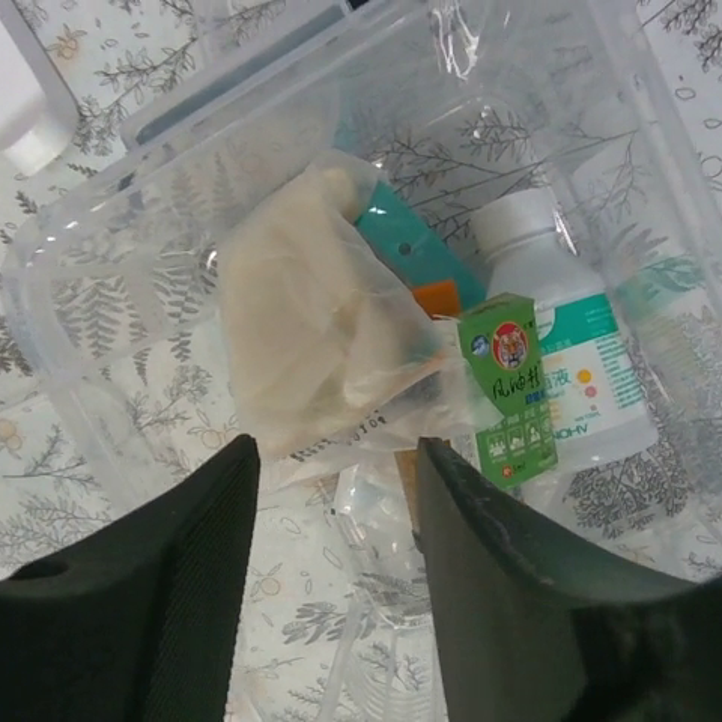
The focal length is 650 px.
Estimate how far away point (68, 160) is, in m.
0.284
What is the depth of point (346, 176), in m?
0.211
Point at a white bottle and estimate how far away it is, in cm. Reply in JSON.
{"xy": [606, 429], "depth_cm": 21.7}
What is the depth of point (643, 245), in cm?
25.3
